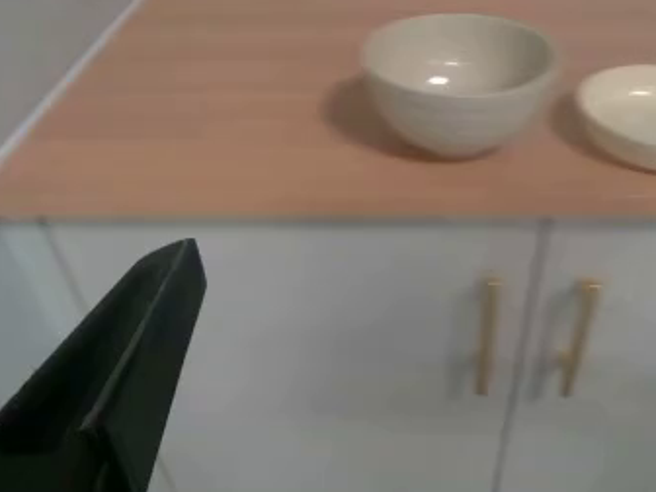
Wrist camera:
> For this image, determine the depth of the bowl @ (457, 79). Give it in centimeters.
About 49.1 centimeters.
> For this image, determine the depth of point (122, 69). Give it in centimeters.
About 58.5 centimeters.
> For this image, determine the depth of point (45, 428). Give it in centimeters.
About 8.4 centimeters.
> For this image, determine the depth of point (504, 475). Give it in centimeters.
About 64.6 centimeters.
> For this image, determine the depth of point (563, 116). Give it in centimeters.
About 48.6 centimeters.
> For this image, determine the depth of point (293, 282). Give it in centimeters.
About 49.0 centimeters.
